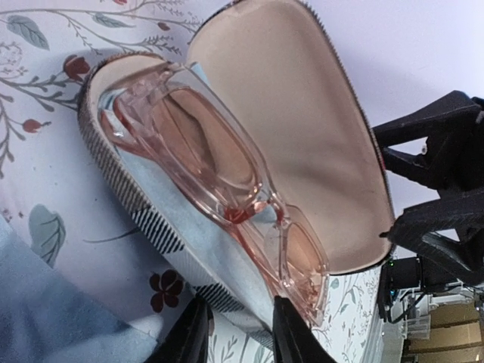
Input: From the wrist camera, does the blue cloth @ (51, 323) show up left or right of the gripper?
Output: left
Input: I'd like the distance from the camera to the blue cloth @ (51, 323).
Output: about 0.054 m
